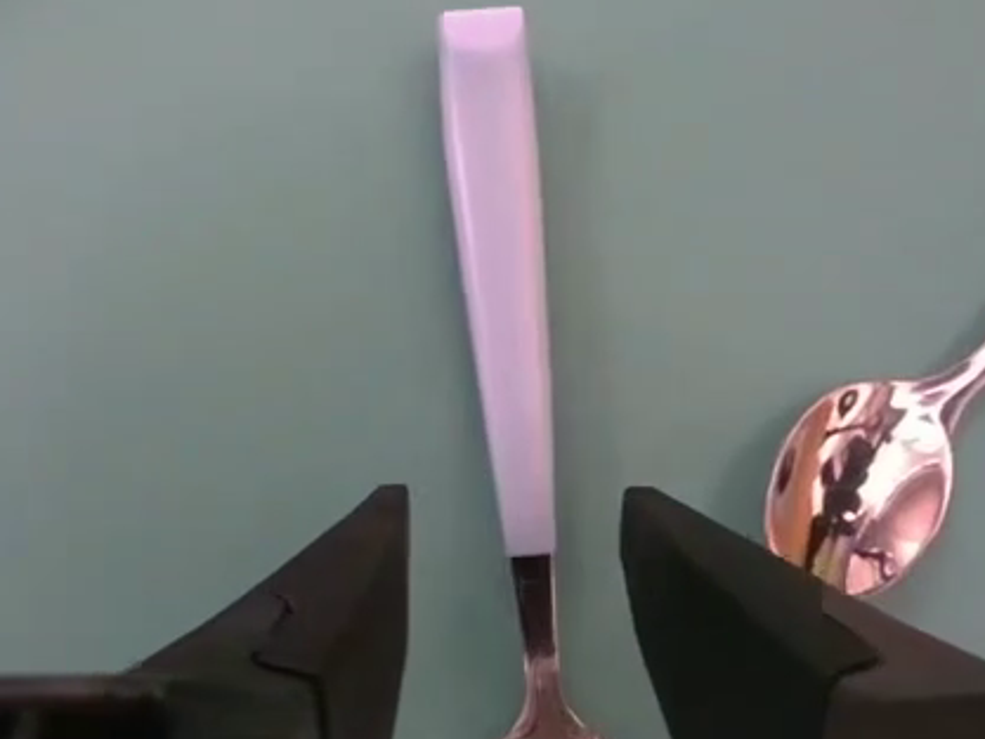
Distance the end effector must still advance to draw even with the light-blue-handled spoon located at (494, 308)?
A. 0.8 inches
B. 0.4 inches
A. 0.8 inches

